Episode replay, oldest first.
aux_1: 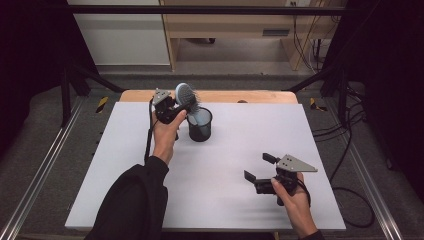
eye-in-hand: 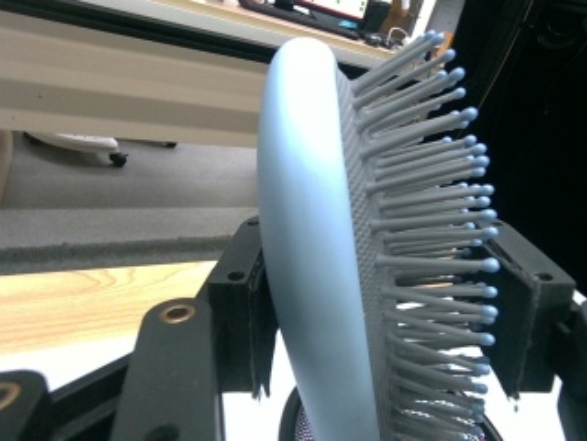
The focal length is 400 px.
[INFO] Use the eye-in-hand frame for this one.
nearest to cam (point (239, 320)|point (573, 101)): Point (239, 320).
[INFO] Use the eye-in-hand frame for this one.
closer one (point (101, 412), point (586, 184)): Point (101, 412).
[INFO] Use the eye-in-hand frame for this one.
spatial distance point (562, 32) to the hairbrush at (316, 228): 145 cm.
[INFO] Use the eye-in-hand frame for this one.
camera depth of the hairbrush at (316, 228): 7 cm.
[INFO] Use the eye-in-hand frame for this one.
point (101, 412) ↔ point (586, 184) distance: 139 cm.
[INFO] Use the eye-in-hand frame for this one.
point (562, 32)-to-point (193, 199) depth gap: 51 cm.
